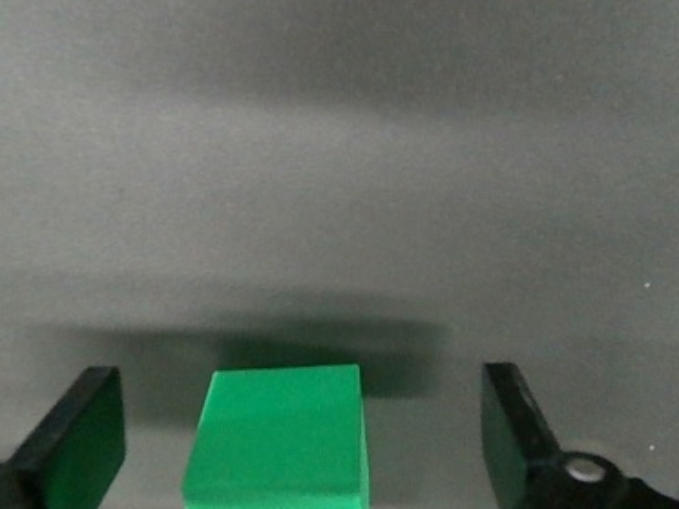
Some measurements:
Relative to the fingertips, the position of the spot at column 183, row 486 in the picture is lower.
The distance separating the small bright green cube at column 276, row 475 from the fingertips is 0.033 m.
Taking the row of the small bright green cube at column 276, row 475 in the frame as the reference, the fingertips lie above it.
